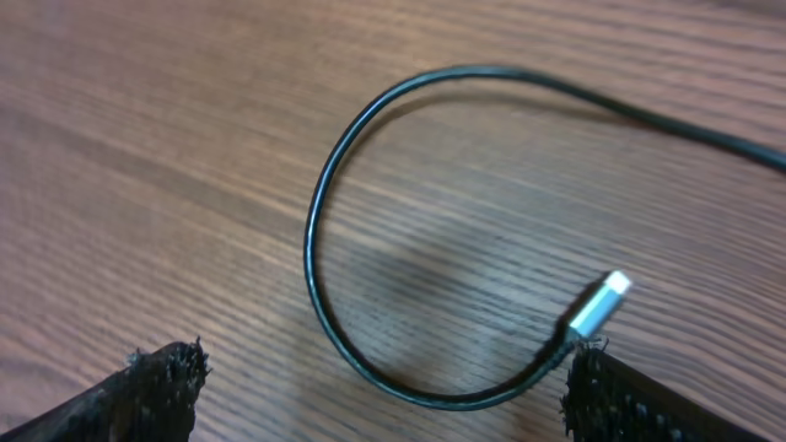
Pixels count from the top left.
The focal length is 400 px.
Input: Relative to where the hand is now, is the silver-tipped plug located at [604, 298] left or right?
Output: Right for the silver-tipped plug located at [604, 298].
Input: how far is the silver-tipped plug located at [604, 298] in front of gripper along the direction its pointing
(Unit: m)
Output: 0.047 meters in the pointing direction.
